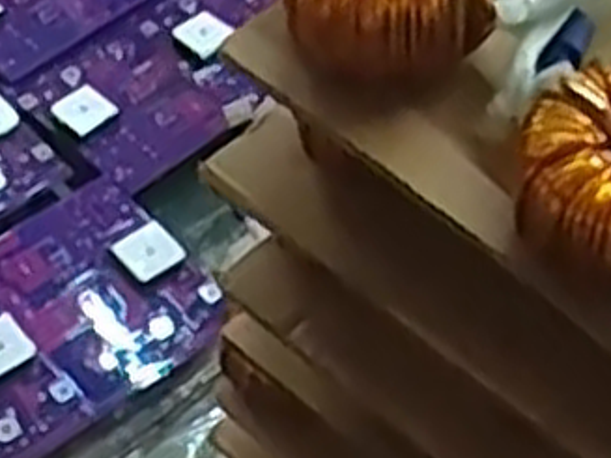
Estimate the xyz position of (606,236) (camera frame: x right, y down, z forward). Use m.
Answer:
(0.074, 0.002, 0.337)

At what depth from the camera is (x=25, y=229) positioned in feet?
2.449

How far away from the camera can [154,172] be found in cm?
77.4

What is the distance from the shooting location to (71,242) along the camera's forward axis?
742 mm

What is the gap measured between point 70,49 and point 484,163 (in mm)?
508

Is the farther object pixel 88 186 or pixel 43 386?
pixel 88 186

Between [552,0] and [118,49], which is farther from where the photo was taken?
[118,49]

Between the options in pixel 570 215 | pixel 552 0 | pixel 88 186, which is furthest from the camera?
pixel 88 186

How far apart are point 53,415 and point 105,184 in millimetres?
153

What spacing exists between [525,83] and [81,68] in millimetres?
501

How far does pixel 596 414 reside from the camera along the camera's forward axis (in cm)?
40.8

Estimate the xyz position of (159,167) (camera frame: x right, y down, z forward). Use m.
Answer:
(-0.085, -0.036, 0.776)

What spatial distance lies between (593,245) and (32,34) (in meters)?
0.583

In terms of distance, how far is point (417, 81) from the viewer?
15.63 inches

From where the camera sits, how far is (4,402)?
0.677 metres

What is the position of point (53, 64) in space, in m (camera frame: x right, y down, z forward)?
(-0.160, -0.105, 0.838)

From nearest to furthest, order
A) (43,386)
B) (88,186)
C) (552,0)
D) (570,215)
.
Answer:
(570,215) < (552,0) < (43,386) < (88,186)

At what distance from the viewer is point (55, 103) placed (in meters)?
0.804

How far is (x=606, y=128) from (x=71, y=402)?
0.401 metres

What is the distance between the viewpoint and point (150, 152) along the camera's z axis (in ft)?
2.561

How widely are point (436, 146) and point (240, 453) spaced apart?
242 millimetres

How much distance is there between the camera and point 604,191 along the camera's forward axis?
1.102ft

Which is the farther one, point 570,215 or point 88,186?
point 88,186
